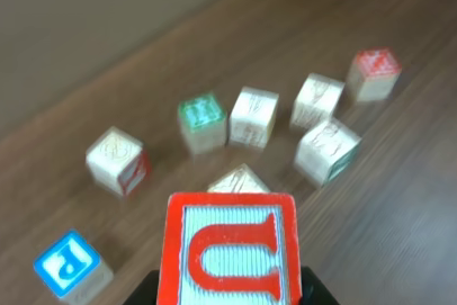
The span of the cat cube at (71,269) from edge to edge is 4.2 centimetres.
